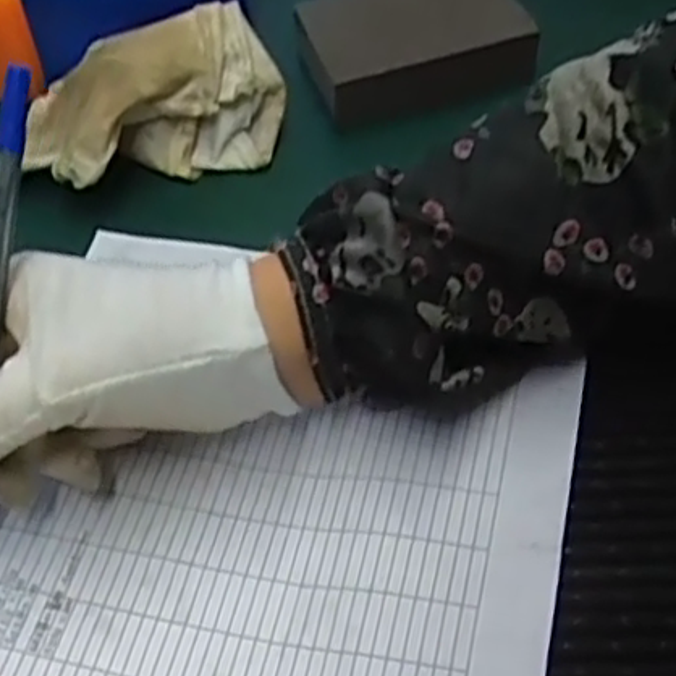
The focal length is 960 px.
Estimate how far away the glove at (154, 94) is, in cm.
41.7
